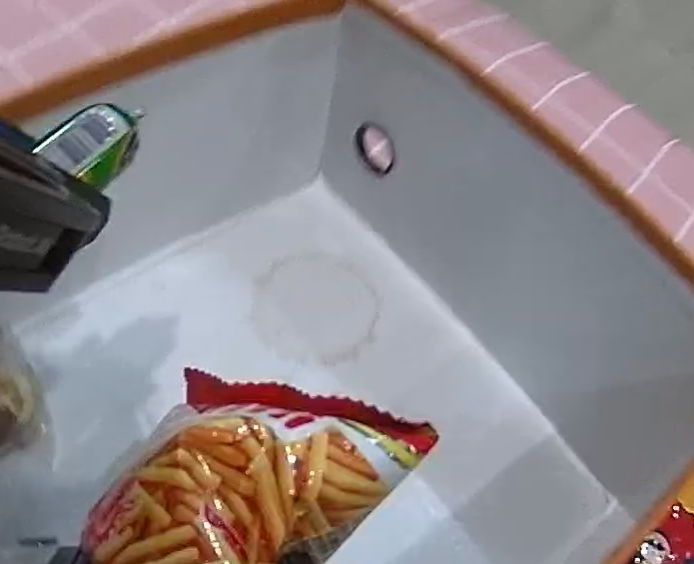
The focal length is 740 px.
In terms of distance to the camera, which is greater: point (386, 309) or point (658, 15)?
Point (658, 15).
How far off is point (76, 384) from whoever took this picture?
285 millimetres.
What's the z-distance of point (113, 512) from the camera?
128 millimetres.
